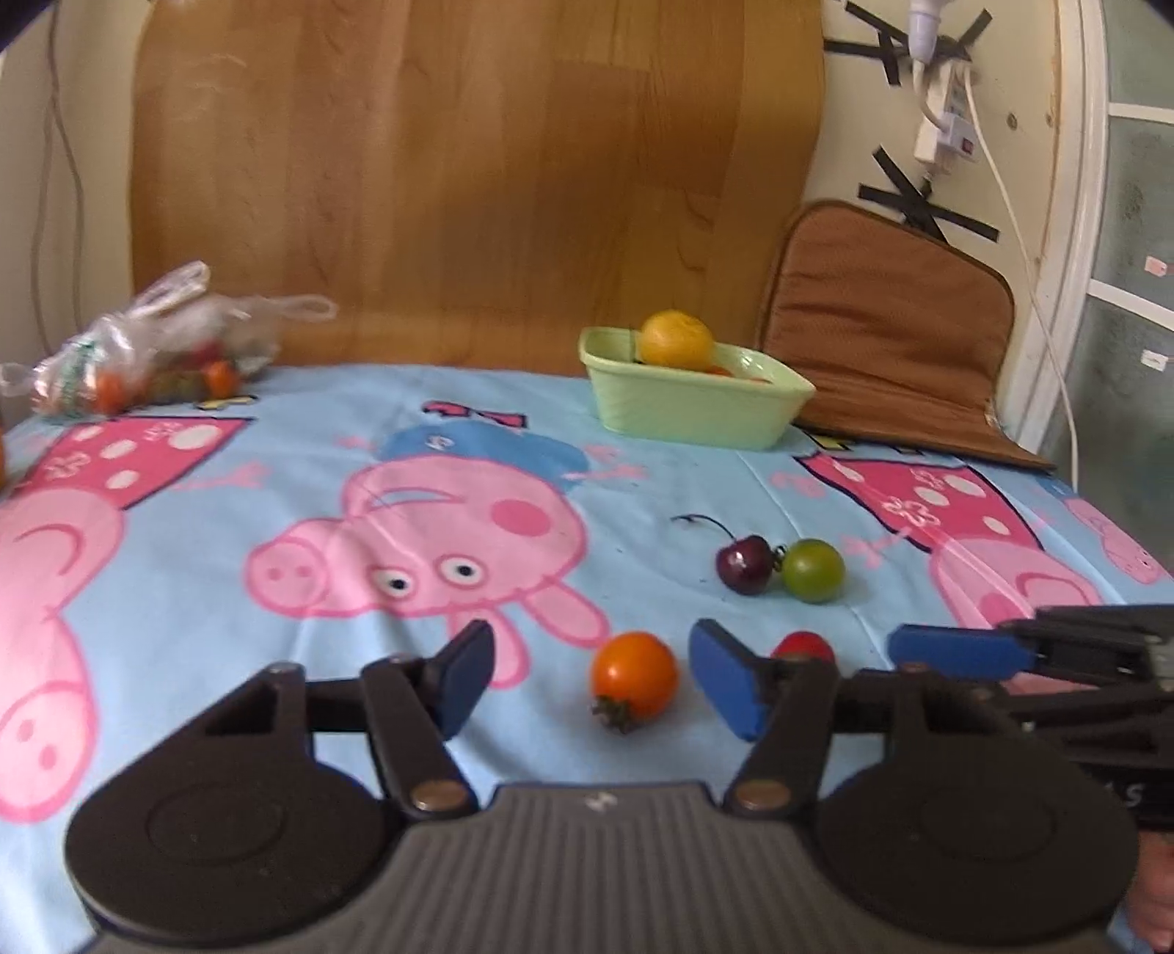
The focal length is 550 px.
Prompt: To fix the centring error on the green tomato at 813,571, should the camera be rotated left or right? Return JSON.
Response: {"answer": "right"}

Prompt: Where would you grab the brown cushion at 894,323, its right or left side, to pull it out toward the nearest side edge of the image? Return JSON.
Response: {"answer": "right"}

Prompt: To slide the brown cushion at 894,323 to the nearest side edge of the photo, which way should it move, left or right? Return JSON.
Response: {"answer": "right"}

